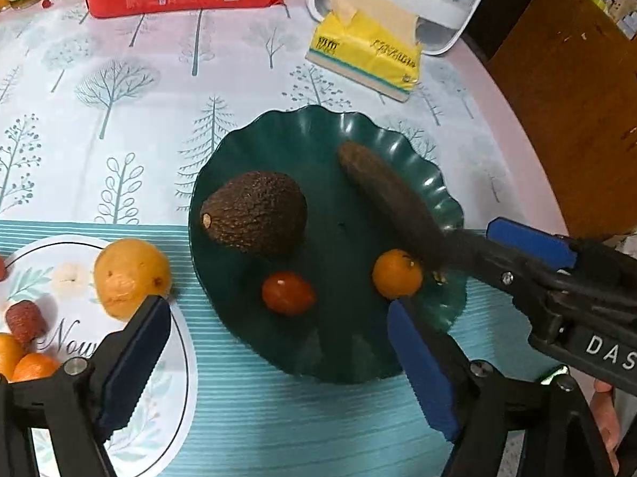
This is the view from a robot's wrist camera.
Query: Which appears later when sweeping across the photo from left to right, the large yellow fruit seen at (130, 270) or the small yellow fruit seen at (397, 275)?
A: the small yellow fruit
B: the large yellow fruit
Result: A
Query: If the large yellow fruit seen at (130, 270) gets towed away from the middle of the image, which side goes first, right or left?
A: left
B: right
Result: A
